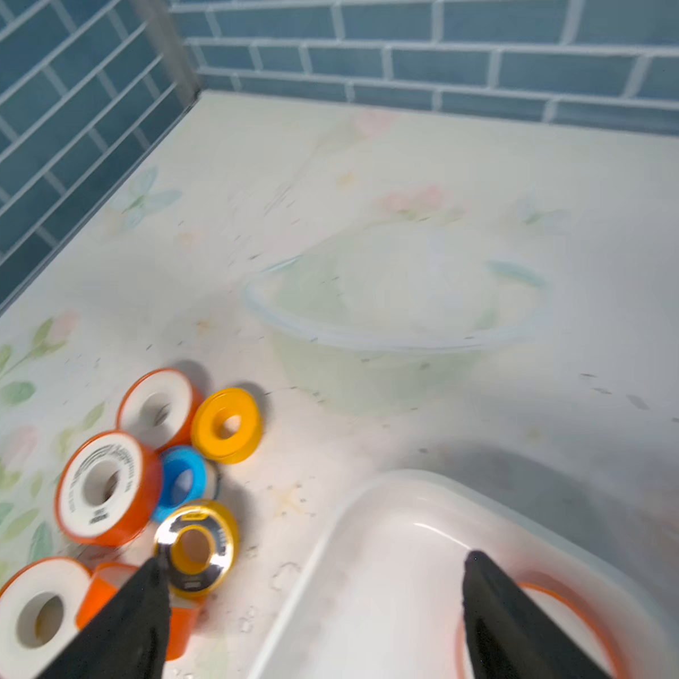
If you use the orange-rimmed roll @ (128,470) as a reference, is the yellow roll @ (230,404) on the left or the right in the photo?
right
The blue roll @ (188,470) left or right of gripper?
left
